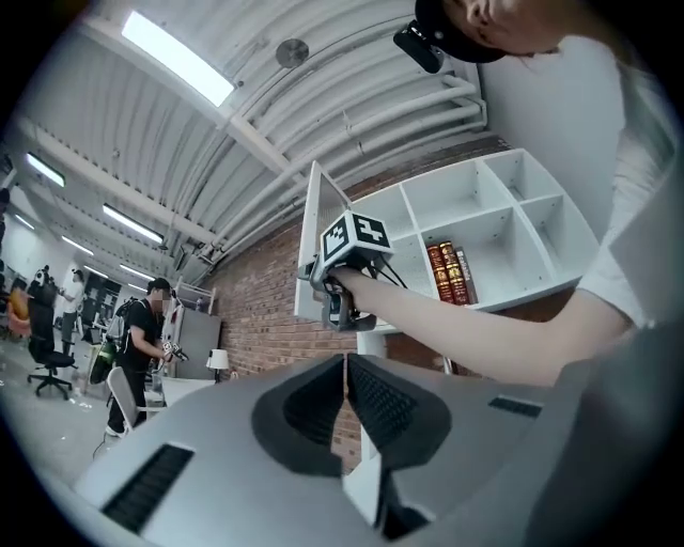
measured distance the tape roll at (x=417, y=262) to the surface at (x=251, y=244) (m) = not in view
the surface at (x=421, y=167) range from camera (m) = 1.1
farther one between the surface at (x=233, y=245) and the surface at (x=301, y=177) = surface at (x=233, y=245)
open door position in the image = (x=311, y=246)
